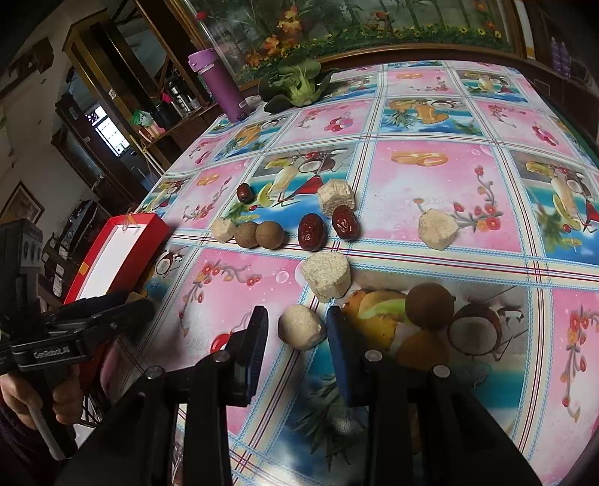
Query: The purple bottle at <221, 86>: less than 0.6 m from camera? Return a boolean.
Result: true
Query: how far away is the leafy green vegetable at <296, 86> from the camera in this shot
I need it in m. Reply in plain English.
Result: Measured from the camera, the leafy green vegetable at <296, 86> is 0.32 m away.
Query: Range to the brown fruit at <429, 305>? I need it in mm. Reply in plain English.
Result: Relative to the camera, the brown fruit at <429, 305> sits at a depth of 92 mm.
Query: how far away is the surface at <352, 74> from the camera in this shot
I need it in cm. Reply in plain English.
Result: The distance between the lens and the surface at <352, 74> is 38 cm.
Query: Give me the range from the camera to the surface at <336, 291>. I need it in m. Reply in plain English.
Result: From the lens, the surface at <336, 291> is about 0.13 m away.
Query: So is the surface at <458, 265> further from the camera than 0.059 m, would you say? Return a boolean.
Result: true
